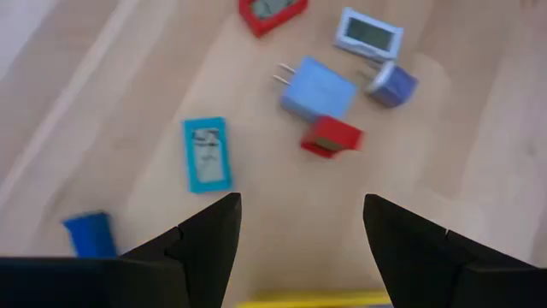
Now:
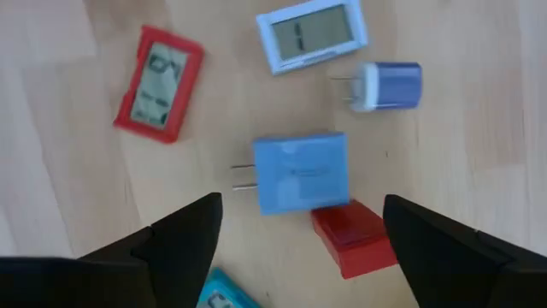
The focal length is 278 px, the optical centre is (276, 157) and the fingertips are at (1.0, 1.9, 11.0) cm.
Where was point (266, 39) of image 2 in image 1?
[343, 21]
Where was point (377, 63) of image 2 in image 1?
[395, 64]
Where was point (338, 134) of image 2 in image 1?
[351, 84]
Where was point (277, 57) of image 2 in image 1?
[342, 34]
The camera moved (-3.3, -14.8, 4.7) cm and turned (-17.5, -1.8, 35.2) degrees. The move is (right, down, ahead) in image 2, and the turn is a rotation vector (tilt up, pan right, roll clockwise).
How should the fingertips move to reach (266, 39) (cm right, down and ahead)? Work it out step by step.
In image 1: (343, 21)
Lens distortion: small
Without the rotation = (343, 21) rotated by (17.5, 1.8, -35.2) degrees = (226, -125)
Parallax in y = -125 − 39 = -164 px
Pixels from centre = -125 − 157 = -282 px
Depth = (focal length × move down − pixels from centre × move ahead) ÷ parallax = (278 × (-14.8) − (-282) × 4.7) ÷ (-164) = (-4114.4 − (-1325.4)) ÷ (-164) = -2789 ÷ (-164) = 17.0 cm
Right of the camera = (x − centre x) × depth ÷ focal length = (266 − 276) × 17.0 ÷ 278 = -0.6 cm
Down from the camera = (y − centre y) × depth ÷ focal length = (39 − 157) × 17.0 ÷ 278 = -7.2 cm
From the fingertips = (right, down, depth) − fingertips = (-0.6, -7.2, 17.0) − (1.0, 1.9, 11.0) = (-1.6, -9.1, 6.0) cm
Between the fingers? no
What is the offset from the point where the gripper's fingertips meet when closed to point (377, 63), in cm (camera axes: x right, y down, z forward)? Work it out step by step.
In image 1: (395, 64)
Lens distortion: small
Without the rotation = (395, 64) rotated by (17.5, 1.8, -35.2) degrees = (309, -114)
Parallax in y = -114 − 63 = -177 px
Pixels from centre = -114 − 157 = -271 px
Depth = (focal length × move down − pixels from centre × move ahead) ÷ parallax = (278 × (-14.8) − (-271) × 4.7) ÷ (-177) = (-4114.4 − (-1273.7)) ÷ (-177) = -2840.7 ÷ (-177) = 16.0 cm
Right of the camera = (x − centre x) × depth ÷ focal length = (377 − 276) × 16.0 ÷ 278 = 5.8 cm
Down from the camera = (y − centre y) × depth ÷ focal length = (63 − 157) × 16.0 ÷ 278 = -5.4 cm
From the fingertips = (right, down, depth) − fingertips = (5.8, -5.4, 16.0) − (1.0, 1.9, 11.0) = (4.8, -7.3, 5.0) cm
Between the fingers? no
